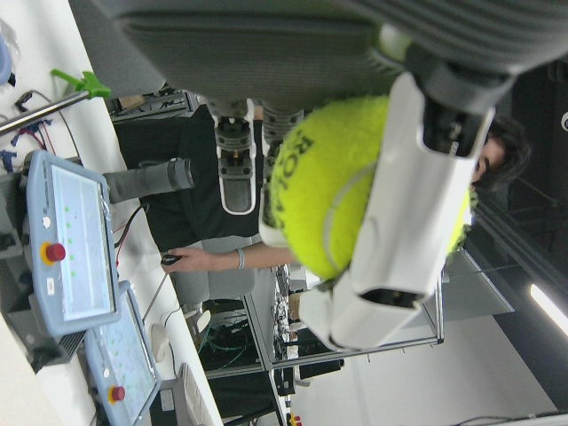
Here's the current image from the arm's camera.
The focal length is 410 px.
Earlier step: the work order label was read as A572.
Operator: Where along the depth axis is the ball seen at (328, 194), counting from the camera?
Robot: 4 in.
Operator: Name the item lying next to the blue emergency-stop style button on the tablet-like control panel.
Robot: The round button on the control panel is red, not blue, and it sits beside the panel's lit screen.
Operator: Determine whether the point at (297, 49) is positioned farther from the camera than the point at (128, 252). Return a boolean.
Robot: False
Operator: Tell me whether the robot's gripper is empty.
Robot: No, the gripper is holding something.
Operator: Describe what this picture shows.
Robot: A robotic hand grips a yellow-green tennis ball in a workshop-like room, with control panels on a white table and a person in dark clothing behind it.
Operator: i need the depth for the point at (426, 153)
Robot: 3 in.
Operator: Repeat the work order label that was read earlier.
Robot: A572
